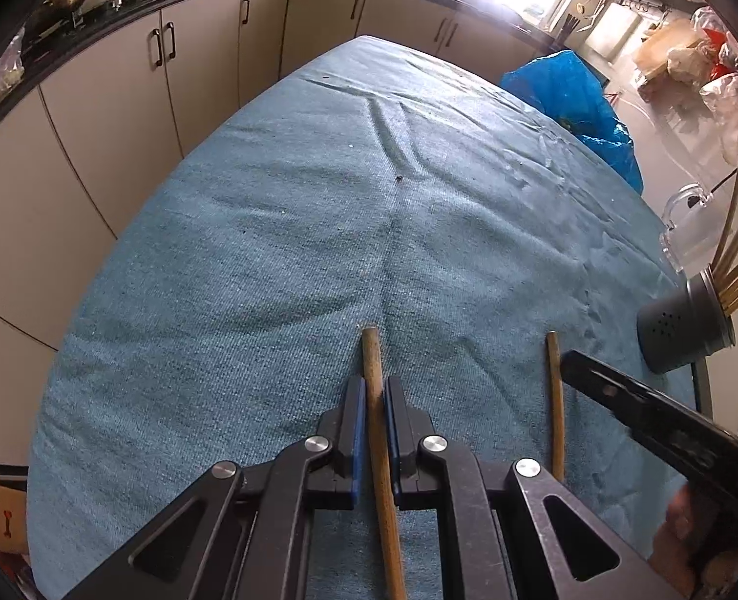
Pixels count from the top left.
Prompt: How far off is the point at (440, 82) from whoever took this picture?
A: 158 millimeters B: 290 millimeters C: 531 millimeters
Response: B

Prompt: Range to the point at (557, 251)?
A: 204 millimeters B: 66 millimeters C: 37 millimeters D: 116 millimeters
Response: A

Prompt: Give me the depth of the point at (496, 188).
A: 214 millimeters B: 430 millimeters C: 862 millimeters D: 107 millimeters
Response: A

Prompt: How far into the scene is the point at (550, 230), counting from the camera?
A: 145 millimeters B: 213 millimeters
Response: B

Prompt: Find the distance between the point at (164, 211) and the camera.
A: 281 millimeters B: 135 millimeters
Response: B

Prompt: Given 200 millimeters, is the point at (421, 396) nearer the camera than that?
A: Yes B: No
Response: A

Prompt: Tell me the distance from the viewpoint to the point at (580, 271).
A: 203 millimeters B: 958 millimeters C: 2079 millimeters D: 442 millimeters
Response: A

